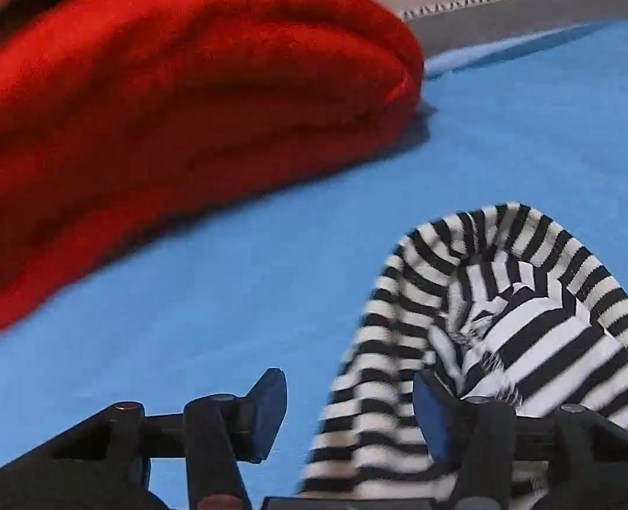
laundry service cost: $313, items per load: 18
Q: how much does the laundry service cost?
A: it costs $313
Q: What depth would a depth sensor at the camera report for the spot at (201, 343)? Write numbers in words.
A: Thirty centimetres.
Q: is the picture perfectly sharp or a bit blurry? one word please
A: blurry
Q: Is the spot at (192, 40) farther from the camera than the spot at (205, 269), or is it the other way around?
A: The spot at (205, 269).
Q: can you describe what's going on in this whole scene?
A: a dark two-fingered gripper is reaching in from the bottom of the view over a blue cloth surface. there's a bundle of striped fabric on the right and a thick, soft-looking folded cloth at the upper left. a bit of grey shows along the top edge.
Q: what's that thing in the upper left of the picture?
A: it's a thick, folded piece of soft red fabric.
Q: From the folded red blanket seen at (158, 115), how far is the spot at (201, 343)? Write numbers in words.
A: Seventeen centimetres.
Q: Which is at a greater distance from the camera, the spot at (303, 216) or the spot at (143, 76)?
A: The spot at (303, 216).
